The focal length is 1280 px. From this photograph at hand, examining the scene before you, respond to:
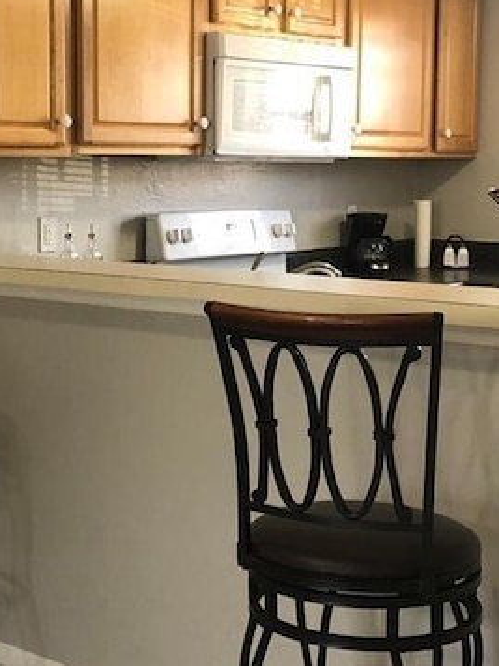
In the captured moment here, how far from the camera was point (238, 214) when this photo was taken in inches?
185

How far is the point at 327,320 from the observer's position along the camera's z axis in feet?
6.17

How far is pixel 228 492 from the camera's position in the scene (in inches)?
113

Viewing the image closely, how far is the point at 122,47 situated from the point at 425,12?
5.51 feet

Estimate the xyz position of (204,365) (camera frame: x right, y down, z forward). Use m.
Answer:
(-0.10, 0.07, 2.87)

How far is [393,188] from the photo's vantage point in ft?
18.3

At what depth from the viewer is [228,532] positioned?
9.42ft

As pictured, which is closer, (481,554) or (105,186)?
(481,554)

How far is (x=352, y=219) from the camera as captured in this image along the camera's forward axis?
17.4ft

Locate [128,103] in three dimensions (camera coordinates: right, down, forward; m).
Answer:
(-0.37, -0.70, 3.86)

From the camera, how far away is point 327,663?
107 inches

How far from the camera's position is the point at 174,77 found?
13.2 feet

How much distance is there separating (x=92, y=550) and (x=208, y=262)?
1.69 m

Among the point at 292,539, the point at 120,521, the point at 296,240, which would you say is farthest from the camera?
the point at 296,240

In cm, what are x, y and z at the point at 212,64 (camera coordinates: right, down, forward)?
(-12, -87, 412)

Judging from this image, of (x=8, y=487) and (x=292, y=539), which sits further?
(x=8, y=487)

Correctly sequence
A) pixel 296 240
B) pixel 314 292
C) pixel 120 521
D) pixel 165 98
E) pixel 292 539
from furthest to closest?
pixel 296 240 > pixel 165 98 > pixel 120 521 > pixel 314 292 > pixel 292 539

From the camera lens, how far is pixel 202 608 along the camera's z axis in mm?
2944

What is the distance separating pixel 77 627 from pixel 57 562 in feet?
0.55

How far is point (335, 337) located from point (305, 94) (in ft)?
8.94

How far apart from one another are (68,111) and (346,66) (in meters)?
1.34

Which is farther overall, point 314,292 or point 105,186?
point 105,186

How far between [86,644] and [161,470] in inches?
21.2
